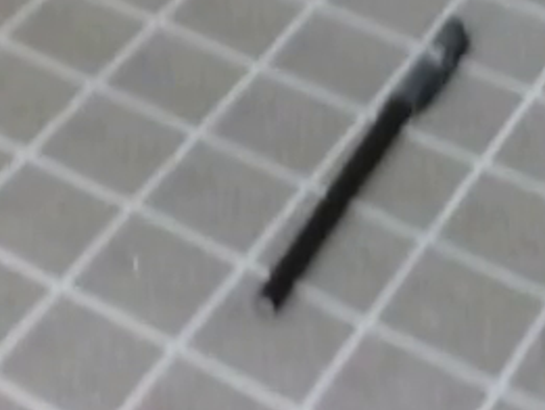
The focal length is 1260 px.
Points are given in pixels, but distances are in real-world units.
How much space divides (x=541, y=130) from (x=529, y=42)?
0.134 ft

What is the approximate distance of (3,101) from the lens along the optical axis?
0.432 m

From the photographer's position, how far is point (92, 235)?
39.4cm

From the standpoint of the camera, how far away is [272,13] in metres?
0.453

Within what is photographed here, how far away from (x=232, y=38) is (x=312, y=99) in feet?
0.133

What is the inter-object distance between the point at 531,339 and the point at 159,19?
18.2 centimetres

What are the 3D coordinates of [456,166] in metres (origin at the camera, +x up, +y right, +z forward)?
(0.012, 0.059, 0.402)

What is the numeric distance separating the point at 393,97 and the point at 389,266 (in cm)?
6.7

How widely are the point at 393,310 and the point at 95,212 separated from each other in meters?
0.100

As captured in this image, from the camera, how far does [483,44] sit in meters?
0.436

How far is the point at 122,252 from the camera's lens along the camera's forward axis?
38.9 centimetres

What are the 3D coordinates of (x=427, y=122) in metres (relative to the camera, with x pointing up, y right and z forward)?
(0.027, 0.051, 0.415)

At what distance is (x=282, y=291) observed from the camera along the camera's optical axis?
37.3 centimetres

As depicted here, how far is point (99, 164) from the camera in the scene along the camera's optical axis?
0.412 m

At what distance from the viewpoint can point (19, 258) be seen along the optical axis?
390 millimetres

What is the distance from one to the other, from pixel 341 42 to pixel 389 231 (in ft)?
0.280

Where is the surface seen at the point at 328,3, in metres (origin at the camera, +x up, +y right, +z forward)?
(0.072, 0.020, 0.454)

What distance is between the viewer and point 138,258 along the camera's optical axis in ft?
1.271
